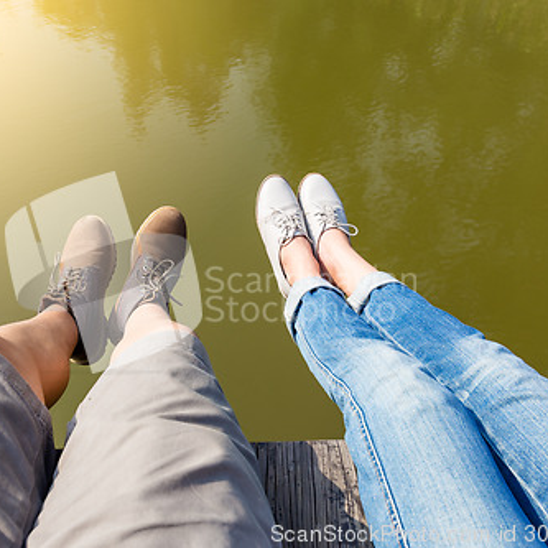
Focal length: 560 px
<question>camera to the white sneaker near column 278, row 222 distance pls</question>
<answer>roughly 103.3 centimetres</answer>
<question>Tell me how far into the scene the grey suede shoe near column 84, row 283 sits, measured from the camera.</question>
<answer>roughly 98.3 centimetres</answer>
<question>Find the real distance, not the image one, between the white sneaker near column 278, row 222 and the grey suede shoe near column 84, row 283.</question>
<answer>roughly 37.0 centimetres</answer>
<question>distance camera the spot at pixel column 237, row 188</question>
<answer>roughly 115.1 centimetres</answer>
